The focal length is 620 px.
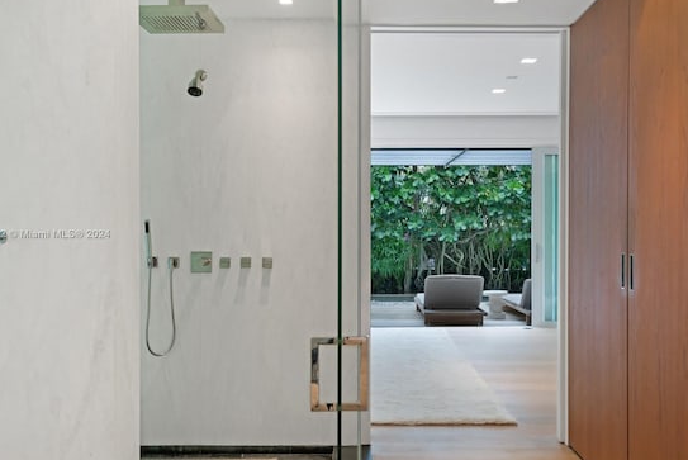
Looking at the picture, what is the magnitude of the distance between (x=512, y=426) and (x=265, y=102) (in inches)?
109

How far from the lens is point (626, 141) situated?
2.57 metres

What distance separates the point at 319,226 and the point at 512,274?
1045 cm

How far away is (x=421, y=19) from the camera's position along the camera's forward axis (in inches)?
128

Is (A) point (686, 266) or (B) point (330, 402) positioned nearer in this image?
(B) point (330, 402)

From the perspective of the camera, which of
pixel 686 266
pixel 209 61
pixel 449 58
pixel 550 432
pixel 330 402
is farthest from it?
pixel 449 58

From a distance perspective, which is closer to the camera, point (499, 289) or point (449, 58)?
point (449, 58)

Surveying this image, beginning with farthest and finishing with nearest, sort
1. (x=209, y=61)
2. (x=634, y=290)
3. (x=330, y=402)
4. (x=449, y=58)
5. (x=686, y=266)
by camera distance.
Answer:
(x=449, y=58), (x=634, y=290), (x=686, y=266), (x=209, y=61), (x=330, y=402)

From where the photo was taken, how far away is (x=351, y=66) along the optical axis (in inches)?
56.5

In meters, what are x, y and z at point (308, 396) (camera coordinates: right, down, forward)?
(-0.09, 0.43, 1.60)

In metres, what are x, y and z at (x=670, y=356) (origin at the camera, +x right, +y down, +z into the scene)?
(1.17, 0.45, 2.19)

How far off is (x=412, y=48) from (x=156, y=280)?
3.15m

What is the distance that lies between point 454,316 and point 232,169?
6643mm

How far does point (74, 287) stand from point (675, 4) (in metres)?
2.19

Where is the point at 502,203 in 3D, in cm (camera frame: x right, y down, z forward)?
(297, -50, 1154)

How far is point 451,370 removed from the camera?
5.07 m

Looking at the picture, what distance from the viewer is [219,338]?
1.68 m

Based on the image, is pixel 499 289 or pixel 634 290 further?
pixel 499 289

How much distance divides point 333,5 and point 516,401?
11.5 feet

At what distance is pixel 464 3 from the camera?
3008mm

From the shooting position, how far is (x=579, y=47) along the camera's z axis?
3173 millimetres

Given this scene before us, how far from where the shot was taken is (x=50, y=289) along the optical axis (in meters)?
1.72

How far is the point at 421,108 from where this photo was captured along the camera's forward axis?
6757 mm
